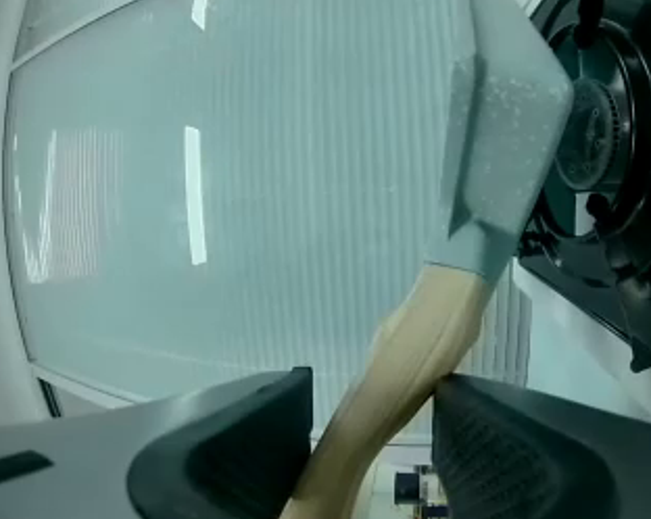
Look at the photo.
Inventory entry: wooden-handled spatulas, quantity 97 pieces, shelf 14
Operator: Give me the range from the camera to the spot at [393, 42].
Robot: approximately 468 millimetres
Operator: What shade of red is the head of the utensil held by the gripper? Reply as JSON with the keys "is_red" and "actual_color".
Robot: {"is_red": false, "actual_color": "grey-green"}
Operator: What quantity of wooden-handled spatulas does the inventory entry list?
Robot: The entry lists 97 pieces.
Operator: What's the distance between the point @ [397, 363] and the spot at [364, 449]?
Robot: approximately 31 millimetres
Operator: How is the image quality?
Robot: Slightly soft, with a greenish tint
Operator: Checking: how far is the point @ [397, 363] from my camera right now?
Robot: approximately 91 millimetres
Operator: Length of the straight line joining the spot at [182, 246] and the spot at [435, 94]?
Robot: approximately 584 millimetres
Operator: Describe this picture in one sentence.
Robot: A gripper with dark-padded fingers holds a wooden-handled utensil with a grey-green head over a pale, shiny, ribbed-looking surface, with part of a black stove burner at the right.
